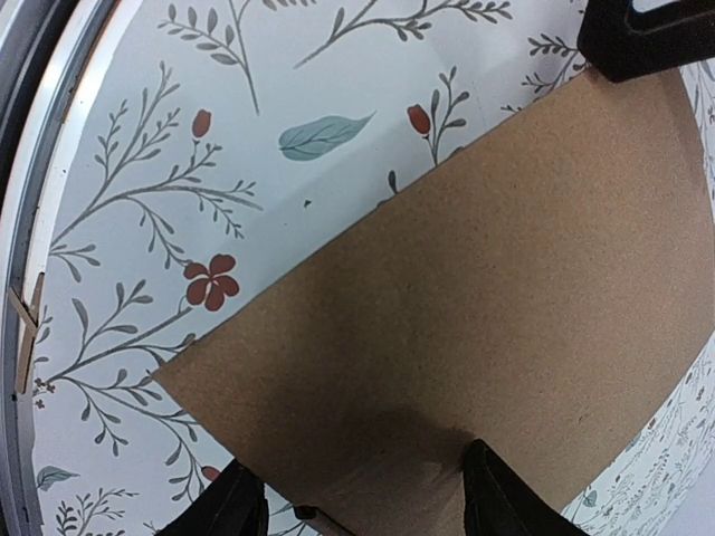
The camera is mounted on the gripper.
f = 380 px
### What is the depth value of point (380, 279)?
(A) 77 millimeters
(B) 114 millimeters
A

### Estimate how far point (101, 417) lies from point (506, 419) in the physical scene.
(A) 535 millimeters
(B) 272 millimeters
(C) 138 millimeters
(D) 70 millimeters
C

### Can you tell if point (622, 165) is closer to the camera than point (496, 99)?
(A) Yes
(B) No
A

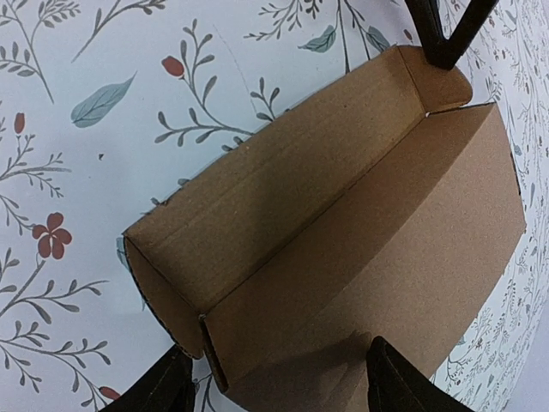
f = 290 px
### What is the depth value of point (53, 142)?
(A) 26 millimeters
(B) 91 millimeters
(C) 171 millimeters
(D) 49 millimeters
B

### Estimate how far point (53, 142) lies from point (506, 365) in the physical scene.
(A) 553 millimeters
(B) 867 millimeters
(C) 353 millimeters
A

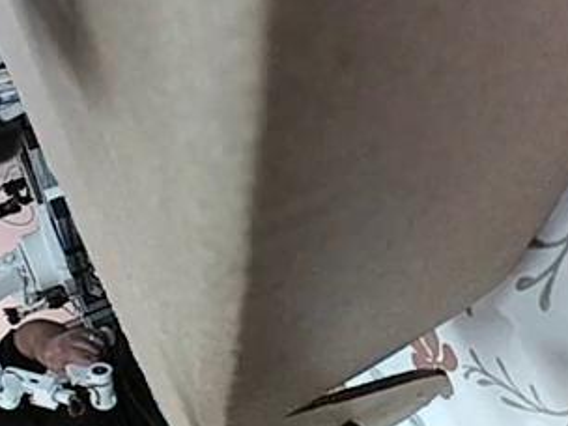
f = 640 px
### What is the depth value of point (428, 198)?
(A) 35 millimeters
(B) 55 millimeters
B

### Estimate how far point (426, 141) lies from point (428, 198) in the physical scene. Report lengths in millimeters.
9 millimeters.

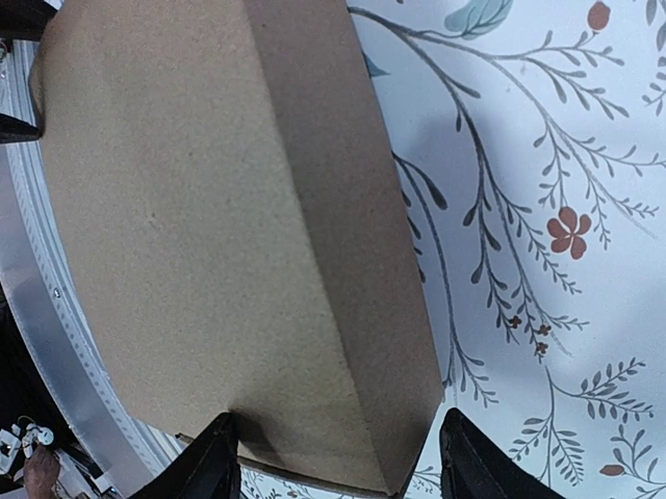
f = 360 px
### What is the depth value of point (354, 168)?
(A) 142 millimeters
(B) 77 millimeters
B

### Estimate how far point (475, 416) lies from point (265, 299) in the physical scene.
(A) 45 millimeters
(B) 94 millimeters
B

